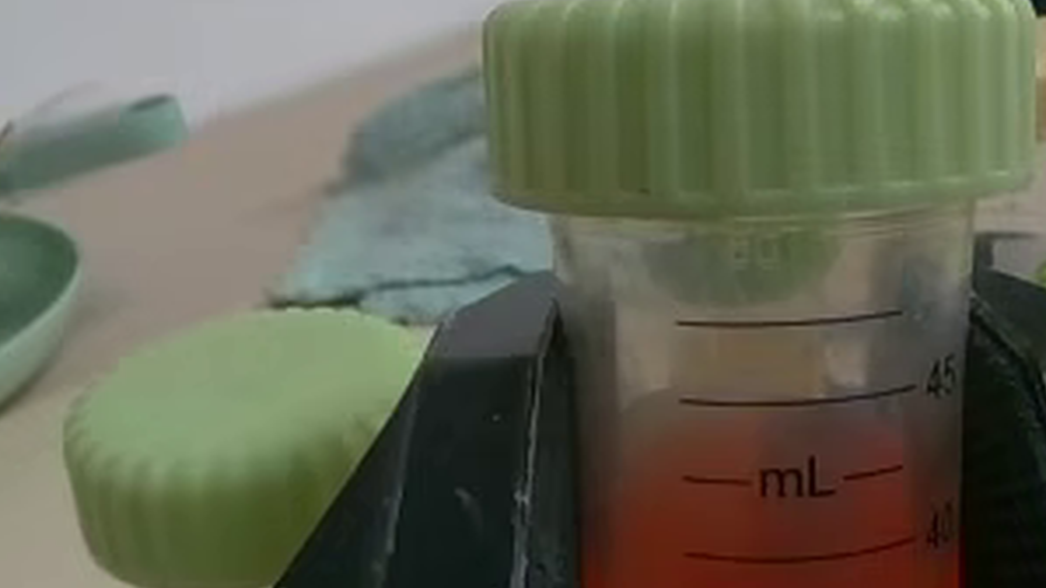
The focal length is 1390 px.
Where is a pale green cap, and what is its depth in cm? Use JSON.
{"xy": [215, 449], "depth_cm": 11.9}
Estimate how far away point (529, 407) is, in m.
0.078
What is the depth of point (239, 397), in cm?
12.5
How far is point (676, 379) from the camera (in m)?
0.080
